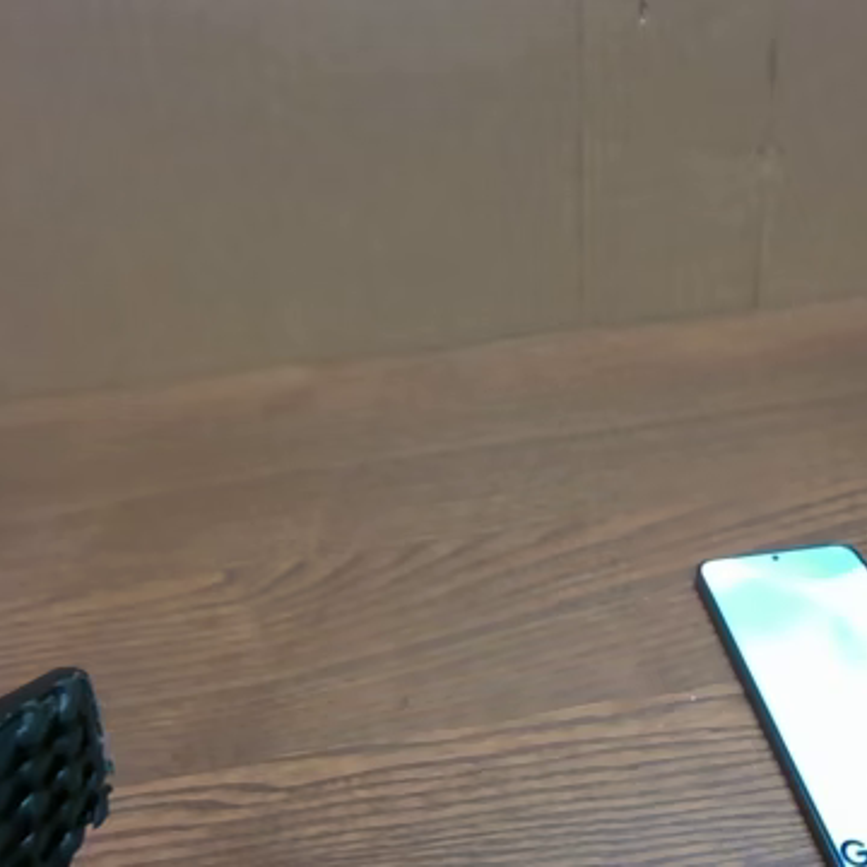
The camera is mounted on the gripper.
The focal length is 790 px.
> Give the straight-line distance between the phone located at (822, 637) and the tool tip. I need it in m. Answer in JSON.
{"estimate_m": 0.264}
